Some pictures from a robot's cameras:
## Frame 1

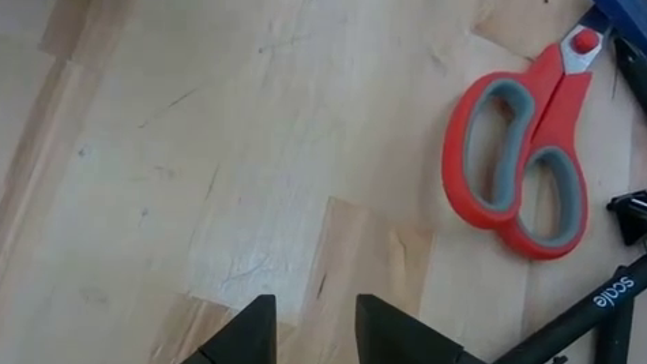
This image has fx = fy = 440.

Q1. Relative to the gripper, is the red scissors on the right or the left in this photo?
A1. right

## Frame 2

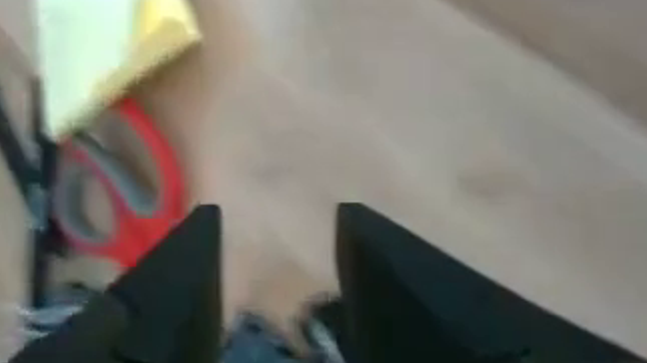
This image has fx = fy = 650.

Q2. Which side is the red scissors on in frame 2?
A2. left

